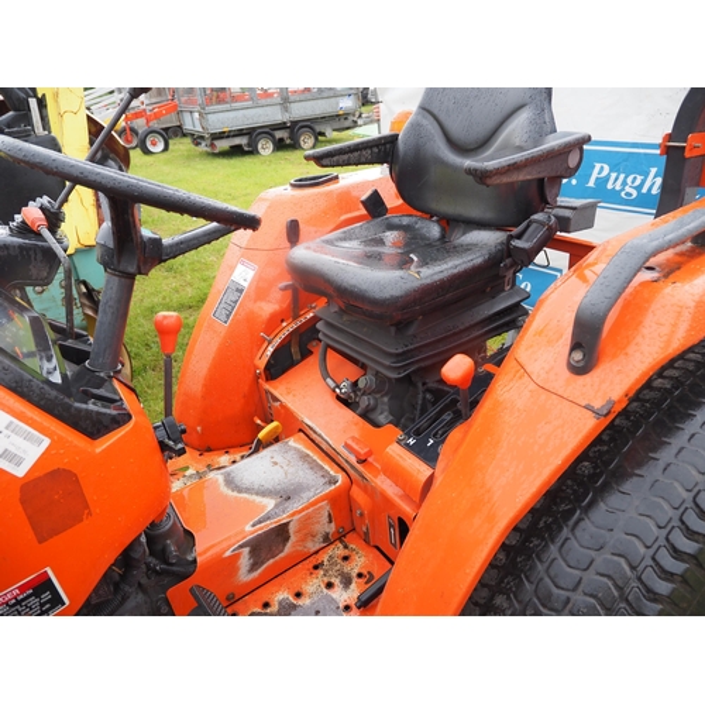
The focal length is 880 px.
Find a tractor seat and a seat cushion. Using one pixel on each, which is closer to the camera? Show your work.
Tractor seat: pixel (451, 188), depth ≈ 227.1 cm
Seat cushion: pixel (398, 267), depth ≈ 203.3 cm
Compare the depths: 203.3 < 227.1
Closer: seat cushion
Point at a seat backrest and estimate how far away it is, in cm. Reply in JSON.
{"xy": [471, 140], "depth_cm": 225.2}
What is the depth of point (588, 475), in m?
1.490
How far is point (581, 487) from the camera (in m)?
1.485
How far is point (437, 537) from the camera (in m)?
1.560
